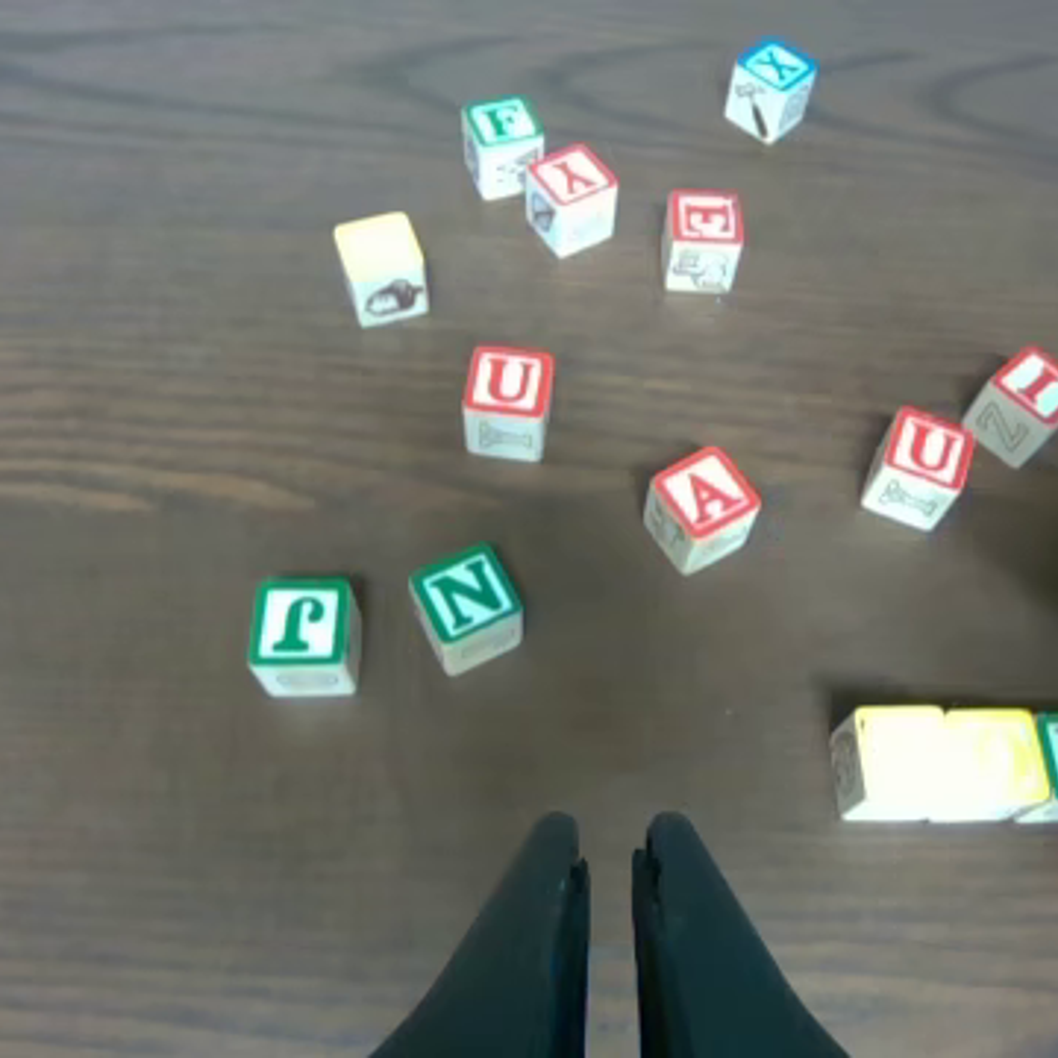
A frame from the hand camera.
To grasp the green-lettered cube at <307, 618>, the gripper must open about 0.034 m.
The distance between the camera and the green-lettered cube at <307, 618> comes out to 0.305 m.
